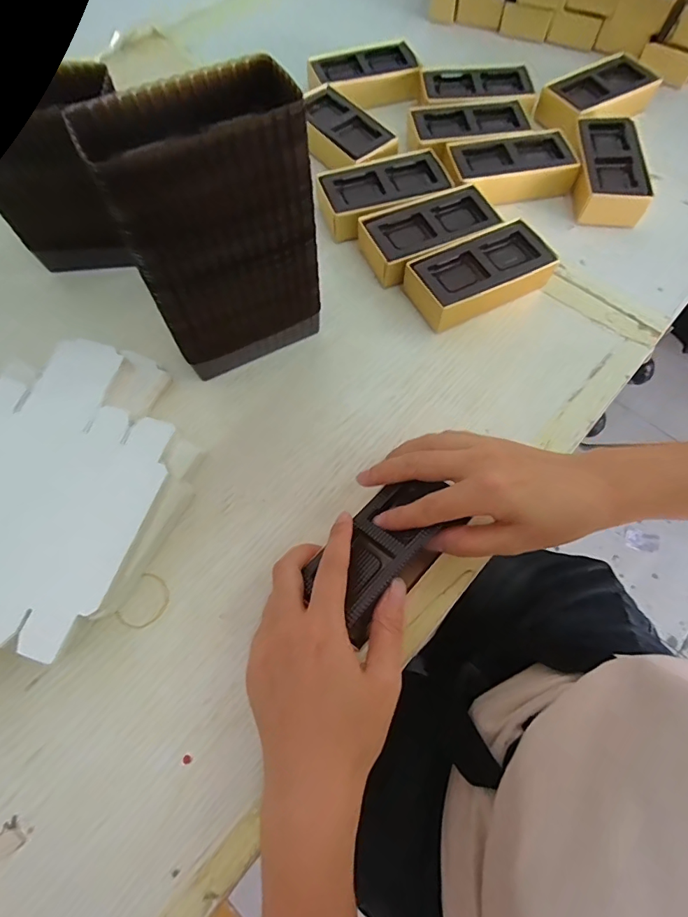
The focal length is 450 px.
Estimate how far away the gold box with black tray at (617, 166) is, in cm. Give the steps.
Edge pixels: (612, 118), (612, 228)
Physical size: about 10.5 cm
Size in the image = 228 - 118 = 110 px
Distance from the camera = focal length * physical size / size in the image = 450 * 10.5 / 110 = 43.0 cm
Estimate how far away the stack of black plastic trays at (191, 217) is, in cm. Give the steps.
Edge pixels: (170, 78), (286, 346)
Physical size: about 19.7 cm
Size in the image = sqrt((286 - 170)^2 + (346 - 78)^2) = 292 px
Distance from the camera = focal length * physical size / size in the image = 450 * 19.7 / 292 = 30.4 cm
